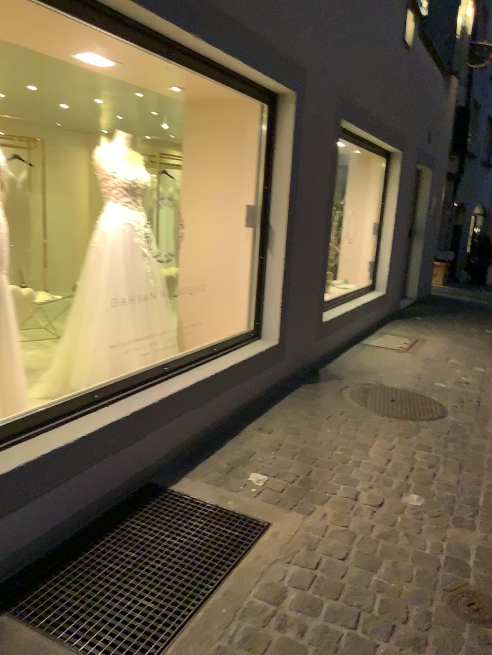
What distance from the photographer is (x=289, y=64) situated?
3.39 m

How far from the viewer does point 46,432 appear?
2096 millimetres

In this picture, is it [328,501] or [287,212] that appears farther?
[287,212]

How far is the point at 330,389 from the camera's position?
406 cm

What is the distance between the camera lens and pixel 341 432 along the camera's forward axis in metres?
3.30

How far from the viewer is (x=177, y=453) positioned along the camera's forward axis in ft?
9.37

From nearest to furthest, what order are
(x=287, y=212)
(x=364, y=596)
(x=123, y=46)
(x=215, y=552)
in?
(x=364, y=596)
(x=215, y=552)
(x=123, y=46)
(x=287, y=212)

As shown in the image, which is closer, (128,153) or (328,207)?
(128,153)

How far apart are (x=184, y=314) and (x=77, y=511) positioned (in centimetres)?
202

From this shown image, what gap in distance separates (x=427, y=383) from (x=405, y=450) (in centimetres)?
134

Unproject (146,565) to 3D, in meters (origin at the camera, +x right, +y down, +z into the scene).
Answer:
(-0.36, 0.90, 2.00)

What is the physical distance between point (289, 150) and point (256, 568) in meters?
2.65

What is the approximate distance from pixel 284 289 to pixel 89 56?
6.36 ft

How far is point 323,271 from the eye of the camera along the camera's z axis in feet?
14.4

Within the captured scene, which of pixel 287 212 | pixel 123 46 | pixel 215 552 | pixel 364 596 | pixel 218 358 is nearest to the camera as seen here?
pixel 364 596

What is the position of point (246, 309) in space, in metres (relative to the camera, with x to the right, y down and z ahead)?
(0.01, -0.08, 3.97)

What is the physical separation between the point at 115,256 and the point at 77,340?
605 mm

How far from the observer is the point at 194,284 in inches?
158

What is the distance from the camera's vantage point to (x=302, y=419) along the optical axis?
345 cm

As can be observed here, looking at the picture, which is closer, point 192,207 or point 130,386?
point 130,386

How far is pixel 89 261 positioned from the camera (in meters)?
3.48

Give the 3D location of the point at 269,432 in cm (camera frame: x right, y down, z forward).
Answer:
(14, 67, 323)

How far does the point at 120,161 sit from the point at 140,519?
218cm
